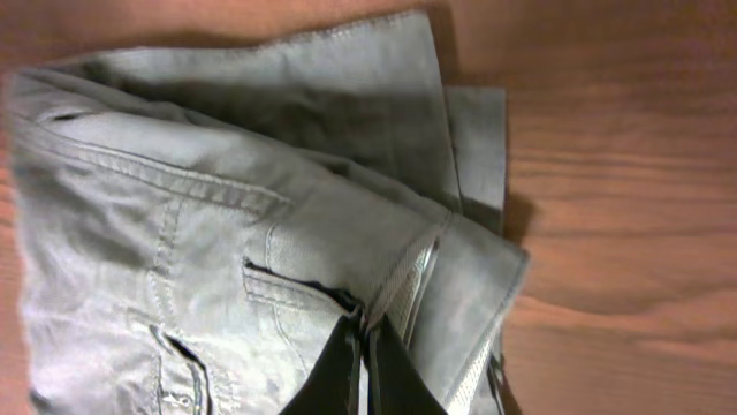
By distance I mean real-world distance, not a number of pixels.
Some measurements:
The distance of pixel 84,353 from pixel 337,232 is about 19.3 cm.
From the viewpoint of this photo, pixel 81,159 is 20.0 cm away.
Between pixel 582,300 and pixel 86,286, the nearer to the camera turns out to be pixel 582,300.
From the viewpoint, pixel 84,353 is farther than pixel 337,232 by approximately 7.4 cm.
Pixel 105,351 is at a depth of 22.0 cm.
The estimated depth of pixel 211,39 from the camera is 19.2 cm.
